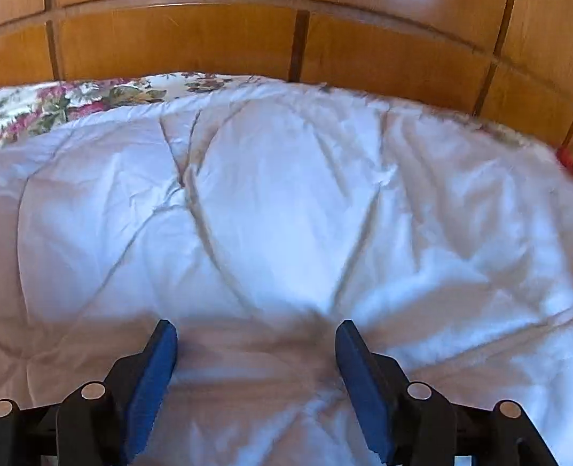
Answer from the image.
**Need depth of the surface at (237, 365) from the camera. Use meters. Format: JSON**
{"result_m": 0.103}

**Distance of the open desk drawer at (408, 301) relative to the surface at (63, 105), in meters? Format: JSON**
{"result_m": null}

**Where in the image do you see the white quilted cloth, and how far from the camera (in meters)? Format: JSON**
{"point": [257, 221], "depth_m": 0.129}

